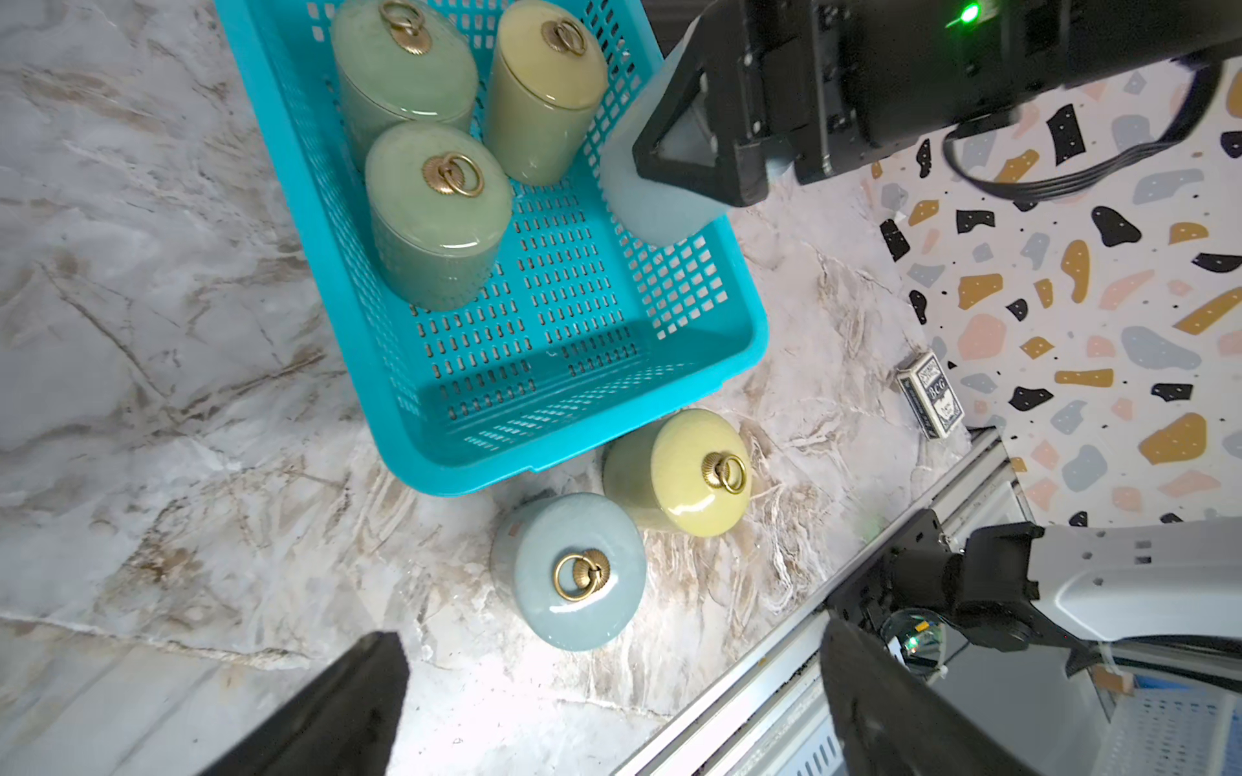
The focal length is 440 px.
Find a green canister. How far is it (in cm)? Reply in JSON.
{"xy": [407, 68], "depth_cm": 24.7}
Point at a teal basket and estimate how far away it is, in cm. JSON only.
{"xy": [605, 330], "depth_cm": 37.5}
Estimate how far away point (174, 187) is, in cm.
27.0
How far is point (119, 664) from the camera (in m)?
0.222
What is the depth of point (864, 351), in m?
0.532
